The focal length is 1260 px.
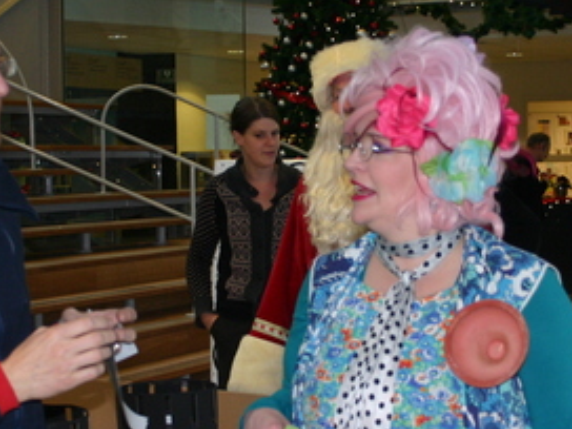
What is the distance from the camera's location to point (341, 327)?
1.89 meters

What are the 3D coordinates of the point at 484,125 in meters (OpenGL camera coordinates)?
(0.30, 0.13, -1.89)

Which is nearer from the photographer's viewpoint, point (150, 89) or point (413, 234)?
point (413, 234)

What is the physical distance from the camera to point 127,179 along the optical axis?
9.46 m

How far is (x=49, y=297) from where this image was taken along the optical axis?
7.07m

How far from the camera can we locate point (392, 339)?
71.8 inches

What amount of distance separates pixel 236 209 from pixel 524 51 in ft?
41.4

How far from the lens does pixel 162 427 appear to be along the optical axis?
2.21 metres

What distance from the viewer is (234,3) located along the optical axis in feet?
34.9

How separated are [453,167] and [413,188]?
2.8 inches

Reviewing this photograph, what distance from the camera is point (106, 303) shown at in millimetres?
7229

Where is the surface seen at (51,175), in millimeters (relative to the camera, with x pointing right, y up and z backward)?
(-1609, 268, -8640)

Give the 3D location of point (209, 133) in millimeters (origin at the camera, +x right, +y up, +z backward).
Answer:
(-631, 666, -10337)

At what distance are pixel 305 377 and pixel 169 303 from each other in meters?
5.98

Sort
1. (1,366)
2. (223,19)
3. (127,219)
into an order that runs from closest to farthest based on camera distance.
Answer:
1. (1,366)
2. (127,219)
3. (223,19)

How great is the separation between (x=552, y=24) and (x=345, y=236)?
824 centimetres

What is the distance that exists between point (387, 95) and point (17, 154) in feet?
22.6

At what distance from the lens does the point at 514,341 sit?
5.53ft

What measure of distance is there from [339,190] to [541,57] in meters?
15.1

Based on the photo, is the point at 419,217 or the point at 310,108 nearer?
the point at 419,217

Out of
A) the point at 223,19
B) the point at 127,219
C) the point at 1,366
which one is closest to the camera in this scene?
the point at 1,366

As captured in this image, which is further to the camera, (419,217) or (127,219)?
(127,219)

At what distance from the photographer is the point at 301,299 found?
205cm
